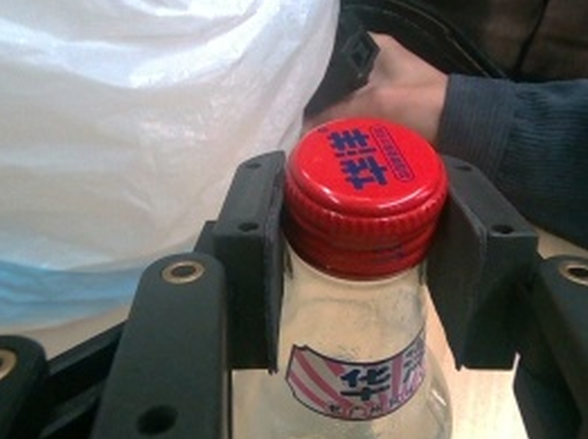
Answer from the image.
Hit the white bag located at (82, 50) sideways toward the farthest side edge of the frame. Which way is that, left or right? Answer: Right
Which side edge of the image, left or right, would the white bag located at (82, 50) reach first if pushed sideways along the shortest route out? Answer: Left
